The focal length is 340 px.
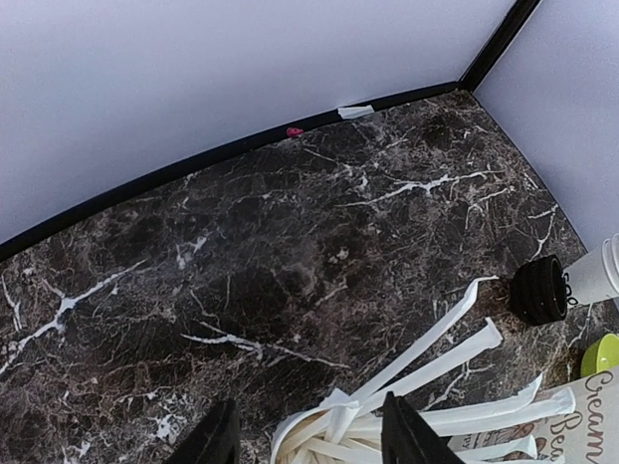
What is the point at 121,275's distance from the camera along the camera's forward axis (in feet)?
1.036

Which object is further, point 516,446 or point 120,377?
point 120,377

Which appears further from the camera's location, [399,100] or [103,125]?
[399,100]

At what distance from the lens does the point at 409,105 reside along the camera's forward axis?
20.94 inches

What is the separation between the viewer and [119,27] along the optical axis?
20.9 cm

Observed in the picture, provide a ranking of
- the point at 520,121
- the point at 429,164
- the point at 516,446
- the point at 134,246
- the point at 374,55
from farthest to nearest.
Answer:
the point at 520,121 → the point at 429,164 → the point at 374,55 → the point at 134,246 → the point at 516,446

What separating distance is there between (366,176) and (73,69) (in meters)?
0.358

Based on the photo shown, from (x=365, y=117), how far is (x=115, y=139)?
34.8 centimetres

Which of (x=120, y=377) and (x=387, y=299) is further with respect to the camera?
(x=387, y=299)

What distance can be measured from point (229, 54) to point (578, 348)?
0.635 meters

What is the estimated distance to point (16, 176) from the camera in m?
0.250

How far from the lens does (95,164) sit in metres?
0.315

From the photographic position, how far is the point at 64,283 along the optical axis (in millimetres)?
295

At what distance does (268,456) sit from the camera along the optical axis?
275 mm

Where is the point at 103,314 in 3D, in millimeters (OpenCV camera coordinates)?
(-207, 83, 295)

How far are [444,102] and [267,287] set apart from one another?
0.467m

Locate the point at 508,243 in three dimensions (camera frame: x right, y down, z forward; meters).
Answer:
(0.298, 0.017, 0.453)

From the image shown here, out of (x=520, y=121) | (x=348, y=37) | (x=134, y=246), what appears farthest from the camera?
(x=520, y=121)

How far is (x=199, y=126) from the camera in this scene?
368 millimetres

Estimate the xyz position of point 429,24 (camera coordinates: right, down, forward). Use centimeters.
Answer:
(17.8, -30.6, 41.9)

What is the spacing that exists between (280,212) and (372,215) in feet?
0.377

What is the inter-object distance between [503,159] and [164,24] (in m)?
0.559

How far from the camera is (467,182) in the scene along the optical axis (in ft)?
1.589
